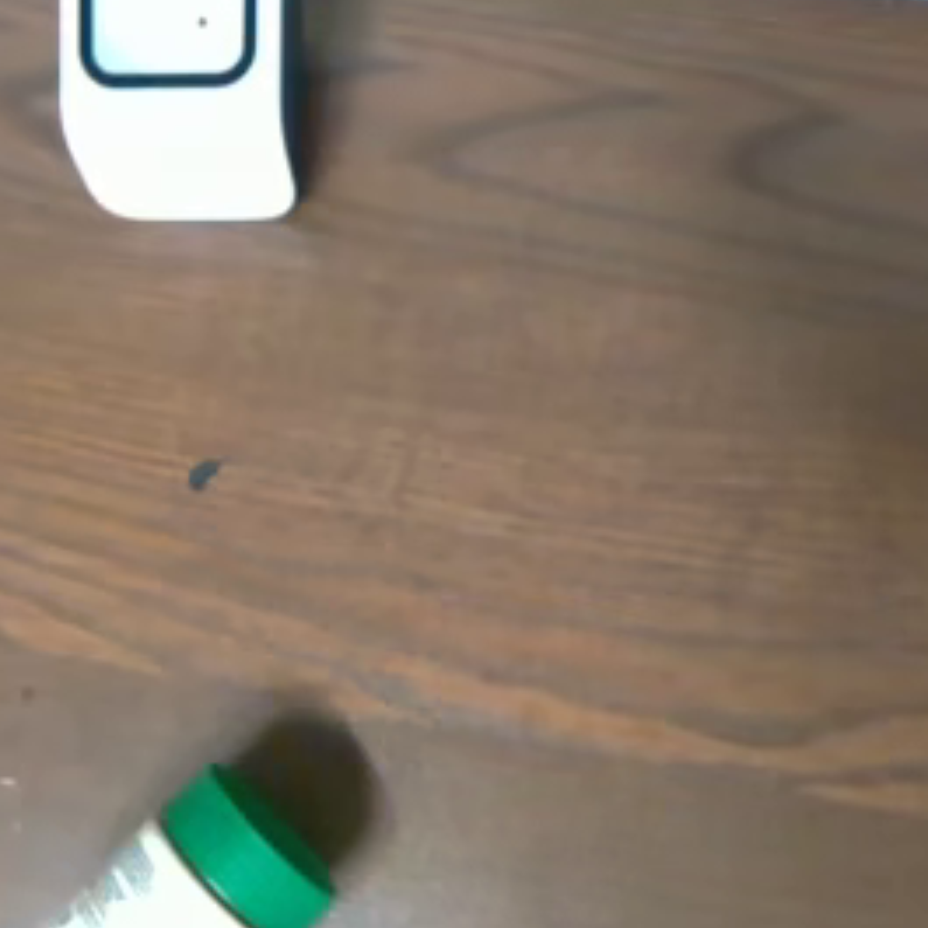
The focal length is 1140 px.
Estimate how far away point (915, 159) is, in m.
0.48
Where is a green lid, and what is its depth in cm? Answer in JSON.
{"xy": [243, 849], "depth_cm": 37.6}
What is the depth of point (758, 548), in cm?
44.4
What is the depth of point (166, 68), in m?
0.44
